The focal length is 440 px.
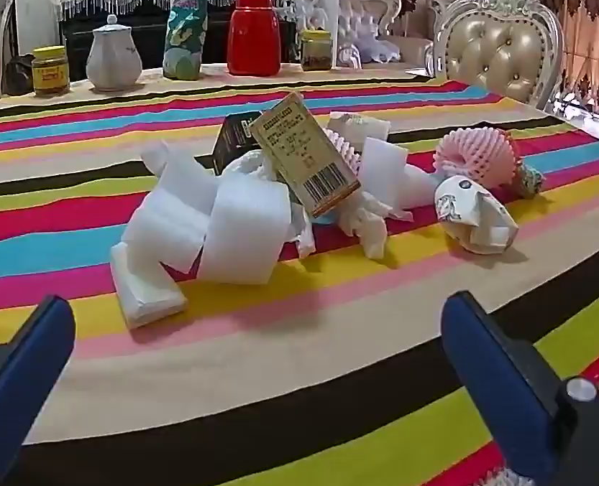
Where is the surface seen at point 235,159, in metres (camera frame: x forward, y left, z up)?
(0.429, 0.063, 0.082)

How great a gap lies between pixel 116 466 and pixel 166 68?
997 millimetres

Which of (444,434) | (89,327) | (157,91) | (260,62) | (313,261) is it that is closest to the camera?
(444,434)

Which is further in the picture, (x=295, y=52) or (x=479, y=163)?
(x=295, y=52)

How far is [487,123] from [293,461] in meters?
0.763

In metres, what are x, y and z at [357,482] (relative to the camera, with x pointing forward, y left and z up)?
(0.197, -0.031, -0.120)

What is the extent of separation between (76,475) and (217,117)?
2.112ft

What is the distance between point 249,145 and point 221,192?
0.140m

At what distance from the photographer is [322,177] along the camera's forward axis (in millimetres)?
372

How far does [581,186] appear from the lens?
541mm

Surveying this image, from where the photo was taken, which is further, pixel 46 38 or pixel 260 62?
pixel 46 38

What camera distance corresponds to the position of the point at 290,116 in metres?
0.367

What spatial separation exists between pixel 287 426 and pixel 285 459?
0.070ft

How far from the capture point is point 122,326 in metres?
0.281

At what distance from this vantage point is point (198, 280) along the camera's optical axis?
1.100 feet

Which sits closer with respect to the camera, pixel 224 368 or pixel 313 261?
pixel 224 368

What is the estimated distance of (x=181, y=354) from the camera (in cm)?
26.6

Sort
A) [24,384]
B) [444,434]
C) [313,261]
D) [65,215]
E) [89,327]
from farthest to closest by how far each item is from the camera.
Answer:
1. [65,215]
2. [313,261]
3. [89,327]
4. [444,434]
5. [24,384]

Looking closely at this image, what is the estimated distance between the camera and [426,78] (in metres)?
1.133

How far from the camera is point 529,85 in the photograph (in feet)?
4.269

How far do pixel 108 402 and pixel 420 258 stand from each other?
0.271 metres

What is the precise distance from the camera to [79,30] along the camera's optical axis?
2.122 meters

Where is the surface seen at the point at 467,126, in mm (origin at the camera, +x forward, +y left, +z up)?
(761, -315, 205)
